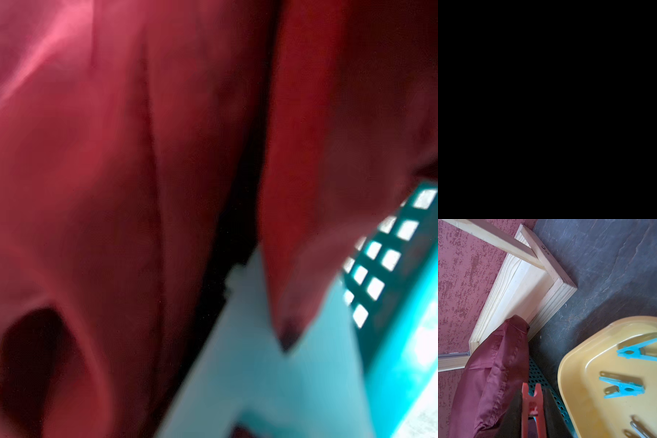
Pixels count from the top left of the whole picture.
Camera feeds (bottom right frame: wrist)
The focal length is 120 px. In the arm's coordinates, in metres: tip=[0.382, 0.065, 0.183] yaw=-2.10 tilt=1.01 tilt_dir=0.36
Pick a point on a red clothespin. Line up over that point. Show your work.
Red clothespin: pixel (532, 408)
Going straight down, the gripper lands at: (611, 367)
Gap right in the image ~ 0.017 m, after correcting for the viewing angle (in raw pixels, the point is left of the landing spot)
Gap up in the image ~ 0.003 m
Image right, in the arm's axes = (cos(yaw), sin(yaw)) = (cos(-2.10), sin(-2.10)) = (-0.505, -0.863)
Image up, in the arm's axes = (-sin(yaw), cos(yaw)) = (0.863, -0.505)
Move = gap right * image right + gap up * image up = 0.017 * (-0.505, -0.863) + 0.003 * (0.863, -0.505) = (-0.006, -0.016) m
Goal = tip + move = (0.382, 0.065) + (-0.006, -0.016) = (0.376, 0.049) m
Length of the move = sqrt((-0.006)**2 + (-0.016)**2) = 0.017 m
Lined up before the move (within 0.02 m)? 0.017 < 0.02, so yes
